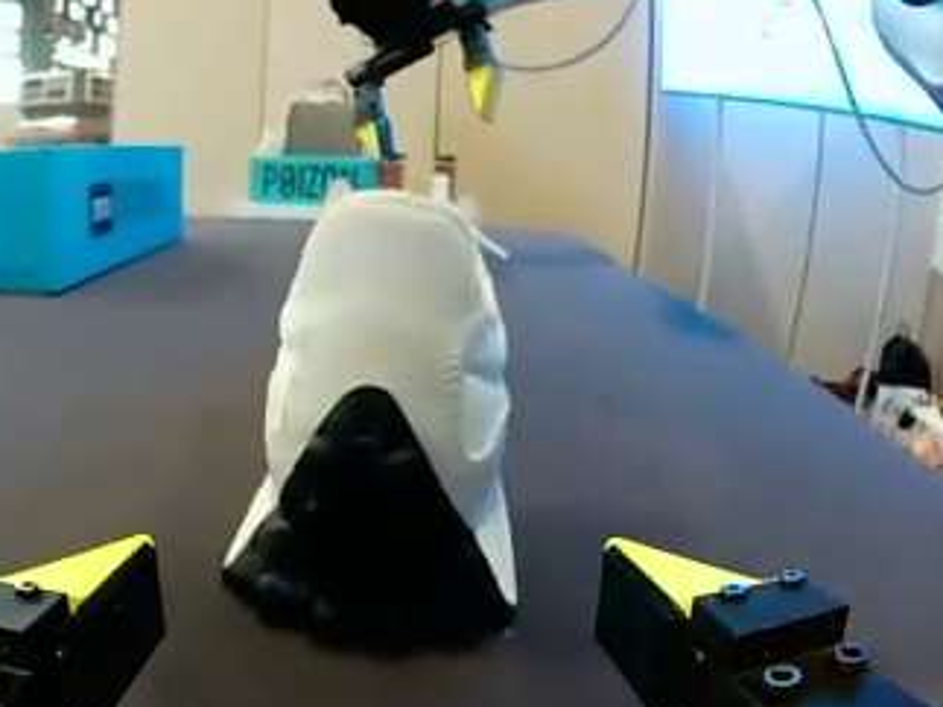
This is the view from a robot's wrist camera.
### I'd like to know the width of the white shoe located at 372,541. Roughly is fine.
6 cm.

### Tell me the distance from the viewpoint to the white shoe located at 372,541. Roughly is fine.
15 cm.

